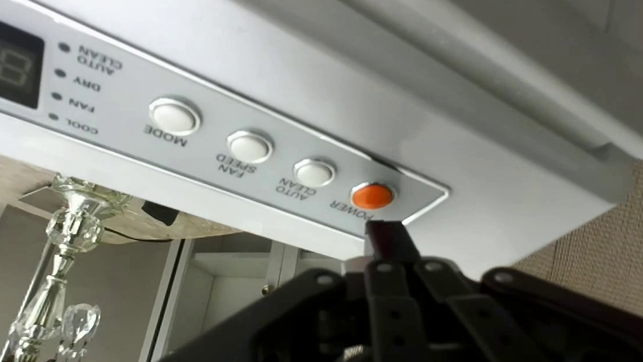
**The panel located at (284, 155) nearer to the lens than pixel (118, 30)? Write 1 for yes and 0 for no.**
0

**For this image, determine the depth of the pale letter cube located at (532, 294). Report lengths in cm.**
can't see any pale letter cube

